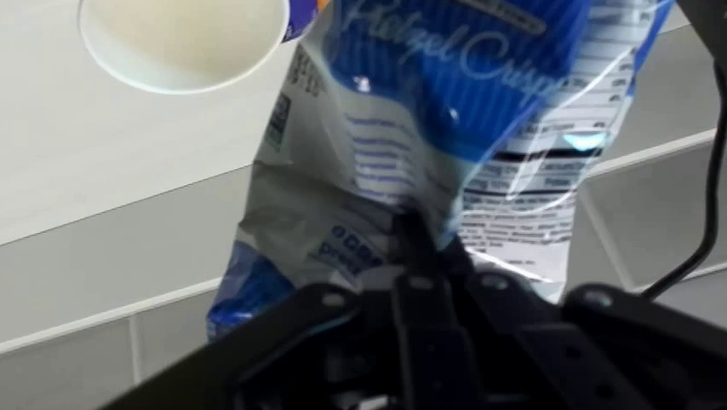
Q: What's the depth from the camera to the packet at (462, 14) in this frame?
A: About 12.2cm.
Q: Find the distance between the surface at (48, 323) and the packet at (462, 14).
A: About 54.2cm.
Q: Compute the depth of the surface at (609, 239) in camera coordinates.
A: About 55.2cm.
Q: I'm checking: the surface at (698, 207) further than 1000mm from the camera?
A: No.
